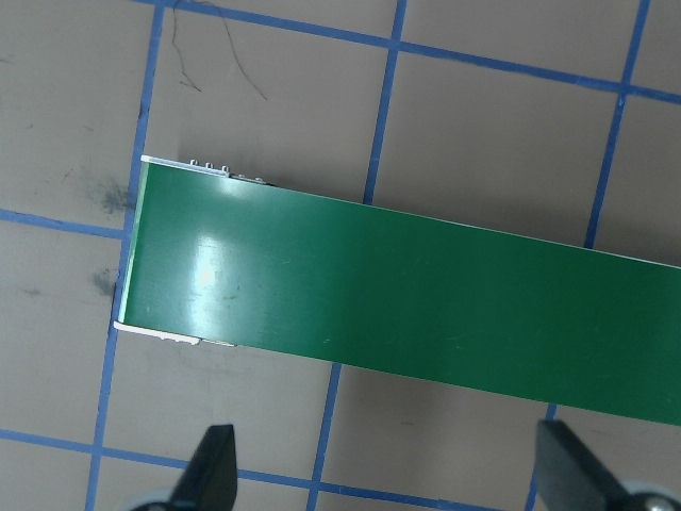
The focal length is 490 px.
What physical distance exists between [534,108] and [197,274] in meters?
0.38

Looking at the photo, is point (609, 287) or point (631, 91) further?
point (631, 91)

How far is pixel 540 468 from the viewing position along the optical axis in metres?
0.14

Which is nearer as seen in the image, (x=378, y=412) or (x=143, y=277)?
(x=143, y=277)

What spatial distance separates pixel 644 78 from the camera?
0.51 m

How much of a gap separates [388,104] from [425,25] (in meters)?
0.09

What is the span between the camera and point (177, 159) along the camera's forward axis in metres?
0.51

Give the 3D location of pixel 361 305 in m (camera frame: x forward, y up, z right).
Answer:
(0.452, -0.048, 0.013)

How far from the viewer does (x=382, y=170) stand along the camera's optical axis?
515 millimetres

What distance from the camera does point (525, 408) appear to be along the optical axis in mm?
539

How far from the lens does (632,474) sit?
1.794ft

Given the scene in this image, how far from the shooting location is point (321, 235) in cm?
44.7

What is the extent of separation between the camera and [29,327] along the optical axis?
0.52 metres

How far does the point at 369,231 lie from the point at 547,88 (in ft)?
0.82

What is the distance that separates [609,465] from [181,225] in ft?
1.72

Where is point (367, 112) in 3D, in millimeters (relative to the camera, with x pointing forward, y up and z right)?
(510, 145, 22)

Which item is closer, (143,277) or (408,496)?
(143,277)

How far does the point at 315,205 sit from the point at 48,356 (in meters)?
0.34

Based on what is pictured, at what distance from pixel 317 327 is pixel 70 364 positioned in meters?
0.28

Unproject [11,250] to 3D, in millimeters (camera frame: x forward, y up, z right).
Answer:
(514, 2, -352)

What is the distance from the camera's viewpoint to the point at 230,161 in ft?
1.68
